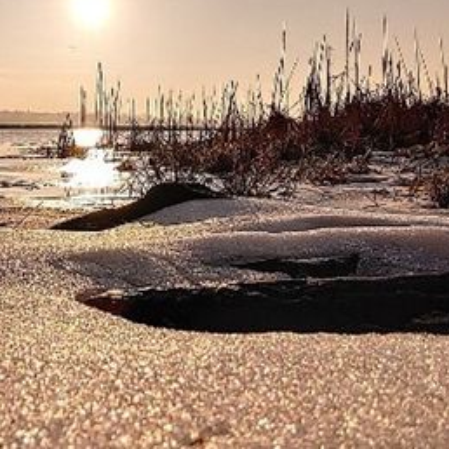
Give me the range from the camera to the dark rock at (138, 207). 12.4 feet or so.
